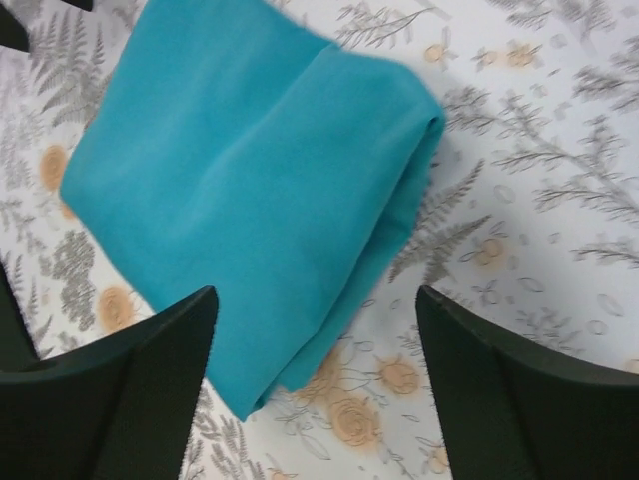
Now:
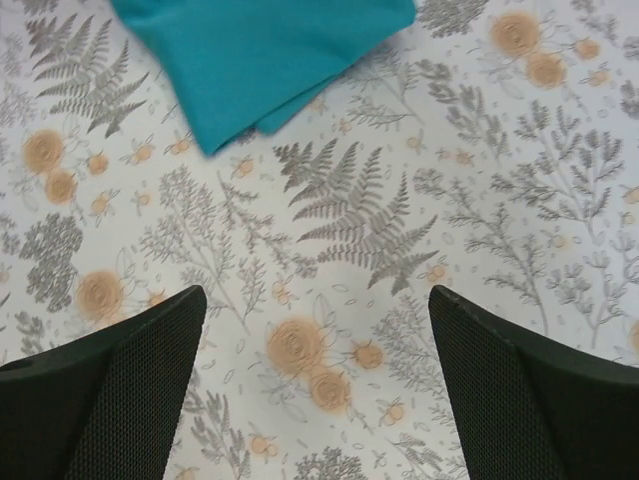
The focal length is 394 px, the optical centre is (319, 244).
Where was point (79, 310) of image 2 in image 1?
[102, 328]
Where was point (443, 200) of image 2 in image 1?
[492, 133]
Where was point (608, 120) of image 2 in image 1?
out of view
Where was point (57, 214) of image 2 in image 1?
[72, 231]
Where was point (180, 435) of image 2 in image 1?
[201, 463]
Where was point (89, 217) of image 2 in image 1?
hidden
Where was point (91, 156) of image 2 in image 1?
hidden
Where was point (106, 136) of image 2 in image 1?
hidden
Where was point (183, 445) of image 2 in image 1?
[206, 474]
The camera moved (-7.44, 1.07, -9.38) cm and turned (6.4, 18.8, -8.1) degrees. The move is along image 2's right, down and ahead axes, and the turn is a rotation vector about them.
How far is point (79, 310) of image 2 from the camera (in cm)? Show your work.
Same point in image 1: (102, 328)
Lens distortion: small
With the camera's turn undone = (102, 328) rotated by (-6.4, -18.8, 8.1) degrees = (-144, 356)
Disparity in x = -144 − 79 = -223 px
Pixels from centre = -144 − 319 = -463 px
Depth = (focal length × move right − pixels from centre × move ahead) ÷ disparity = (394 × (-7.44) − (-463) × (-9.38)) ÷ (-223) = (-2931.36 − 4342.94) ÷ (-223) = -7274.3 ÷ (-223) = 32.6 cm
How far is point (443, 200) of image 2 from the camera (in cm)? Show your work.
Same point in image 1: (492, 133)
Lens distortion: small
With the camera's turn undone = (492, 133) rotated by (-6.4, -18.8, 8.1) degrees = (360, 201)
Disparity in x = 360 − 443 = -83 px
Pixels from centre = 360 − 319 = 41 px
Depth = (focal length × move right − pixels from centre × move ahead) ÷ disparity = (394 × (-7.44) − 41 × (-9.38)) ÷ (-83) = (-2931.36 − (-384.58)) ÷ (-83) = -2546.78 ÷ (-83) = 30.7 cm
